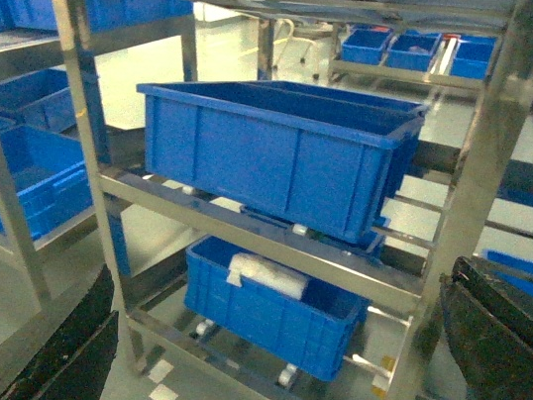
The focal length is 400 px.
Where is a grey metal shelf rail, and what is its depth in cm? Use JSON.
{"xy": [498, 122], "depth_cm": 38.5}
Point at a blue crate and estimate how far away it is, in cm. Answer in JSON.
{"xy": [307, 332], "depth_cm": 84.3}
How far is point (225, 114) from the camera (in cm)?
65.9
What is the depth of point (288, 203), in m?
0.645
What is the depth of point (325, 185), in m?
0.601
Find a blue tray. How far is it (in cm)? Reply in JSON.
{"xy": [304, 158], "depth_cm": 60.6}
